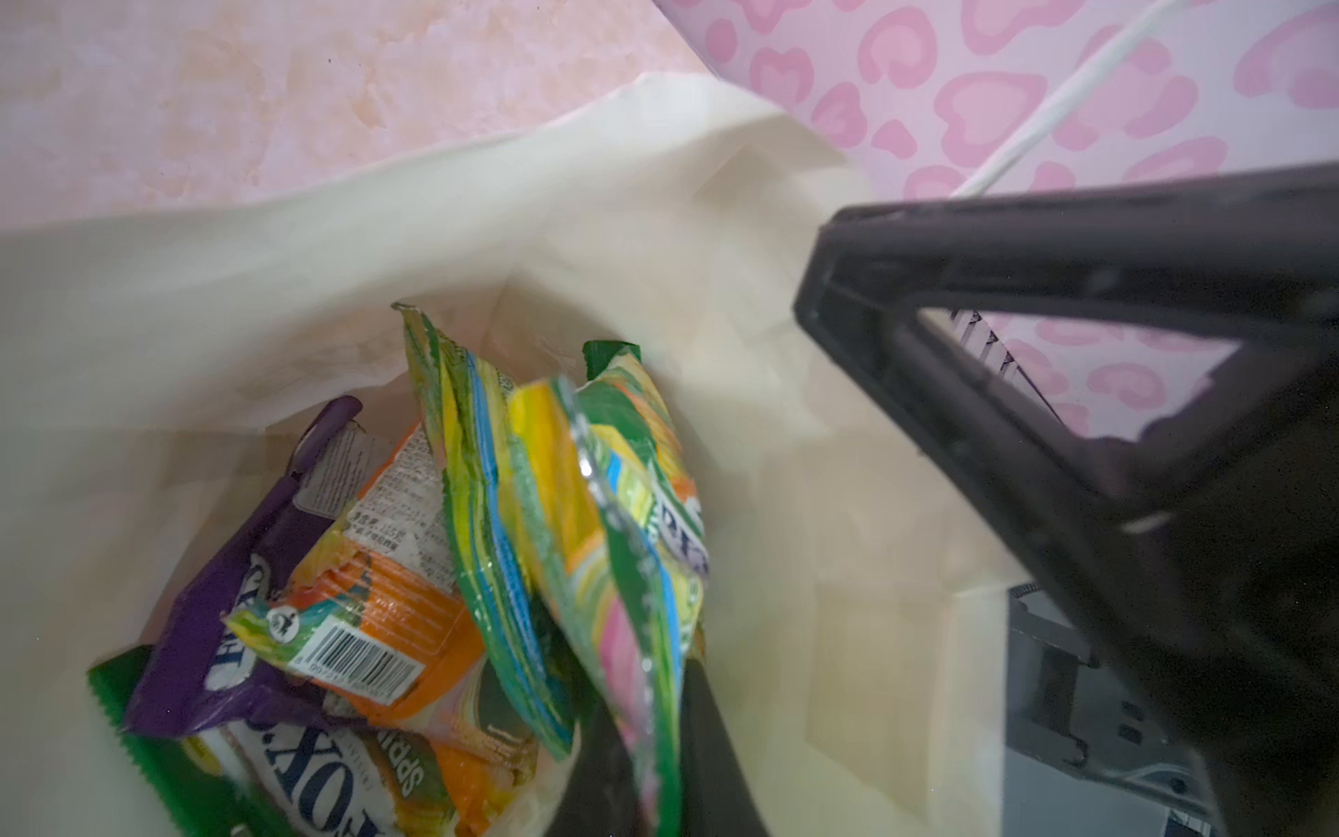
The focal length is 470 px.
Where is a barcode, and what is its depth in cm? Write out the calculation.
Pixel: (356, 664)
Opposite edges: (308, 641), (407, 687)
Apparent size = sqrt((407 - 308)^2 + (687 - 641)^2) = 109 px
True size ≈ 3.5 cm
Distance = focal length * true size / apparent size = 470 * 3.5 / 109 = 15.1 cm
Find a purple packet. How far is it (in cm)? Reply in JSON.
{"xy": [206, 684], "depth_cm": 15.1}
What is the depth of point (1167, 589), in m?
0.063
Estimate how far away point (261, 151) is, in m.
0.277
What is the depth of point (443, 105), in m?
0.318
